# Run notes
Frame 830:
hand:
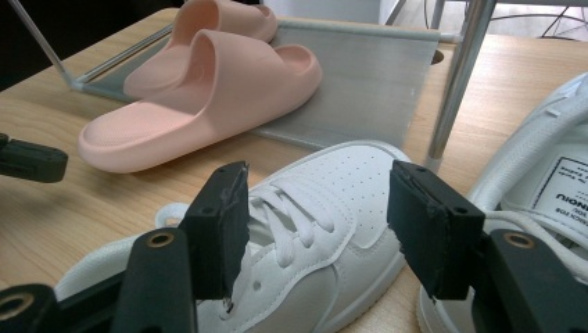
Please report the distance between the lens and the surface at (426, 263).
The depth is 7.9 cm.
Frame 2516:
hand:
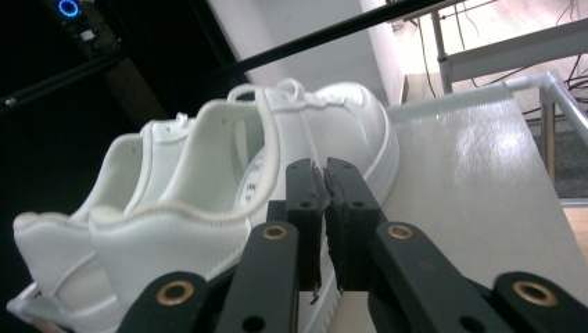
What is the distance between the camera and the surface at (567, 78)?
I'd say 154.0 cm.
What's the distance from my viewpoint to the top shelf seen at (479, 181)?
Looks like 19.9 cm.
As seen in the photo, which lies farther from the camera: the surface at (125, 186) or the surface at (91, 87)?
The surface at (91, 87) is further.
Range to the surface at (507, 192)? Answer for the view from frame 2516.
About 18.3 cm from the camera.
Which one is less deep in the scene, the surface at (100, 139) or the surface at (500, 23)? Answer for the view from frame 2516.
Looks like the surface at (100, 139).
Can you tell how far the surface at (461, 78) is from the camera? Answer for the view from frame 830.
17.9 cm, roughly.
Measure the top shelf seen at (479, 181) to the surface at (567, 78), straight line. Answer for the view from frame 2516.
Looks like 191.6 cm.
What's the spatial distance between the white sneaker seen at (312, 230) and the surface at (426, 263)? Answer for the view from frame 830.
The distance is about 6.8 cm.
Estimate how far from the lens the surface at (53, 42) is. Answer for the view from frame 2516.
About 106.7 cm from the camera.
